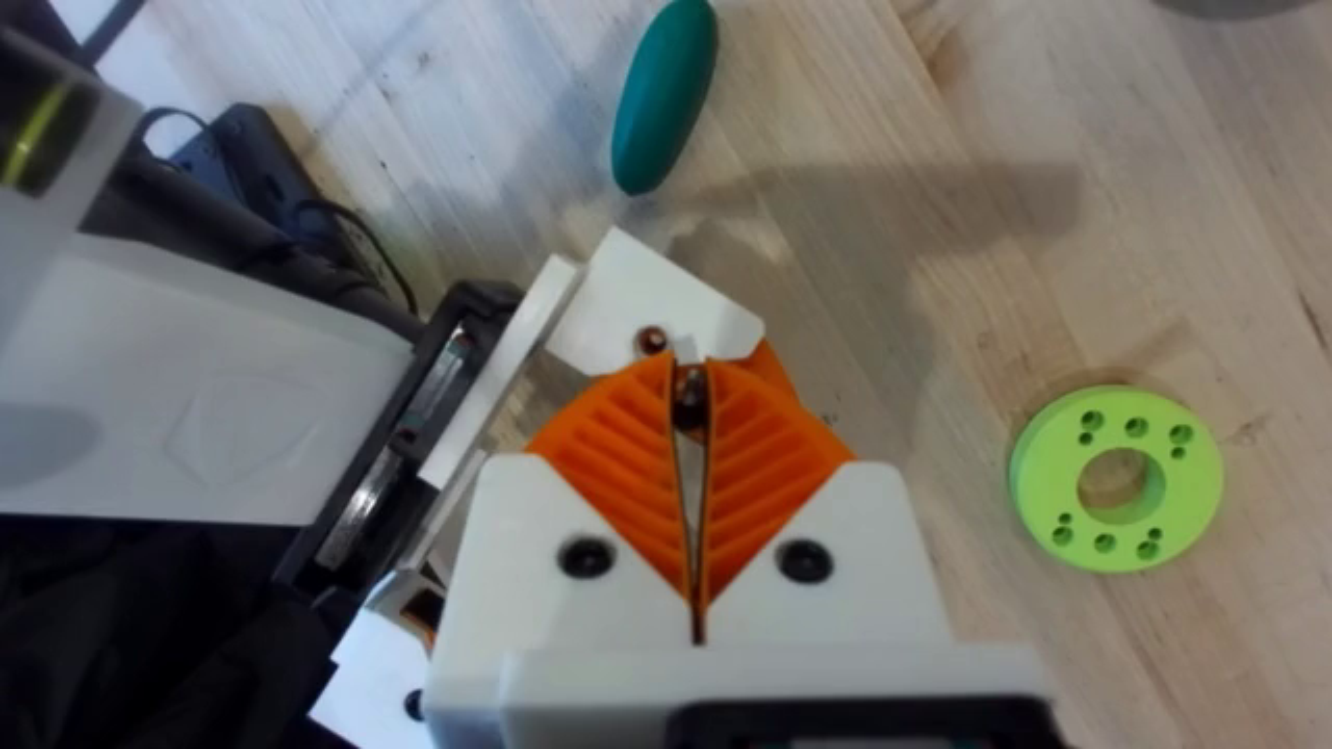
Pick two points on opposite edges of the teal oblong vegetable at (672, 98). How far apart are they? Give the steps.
True size ~ 3.5 cm
Endpoints: (625, 83), (700, 108)
Size in the image = sqrt((700 - 625)**2 + (108 - 83)**2) = 79 px
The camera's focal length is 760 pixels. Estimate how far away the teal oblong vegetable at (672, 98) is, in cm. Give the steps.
Distance from the camera = focal length * true size / size in the image = 760 * 3.5 / 79 = 33.7 cm
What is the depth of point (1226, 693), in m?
0.386
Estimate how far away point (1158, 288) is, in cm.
34.9
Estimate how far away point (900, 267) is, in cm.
36.4
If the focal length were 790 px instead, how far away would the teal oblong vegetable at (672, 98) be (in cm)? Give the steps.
Distance from the camera = focal length * true size / size in the image = 790 * 3.5 / 79 = 35.0 cm
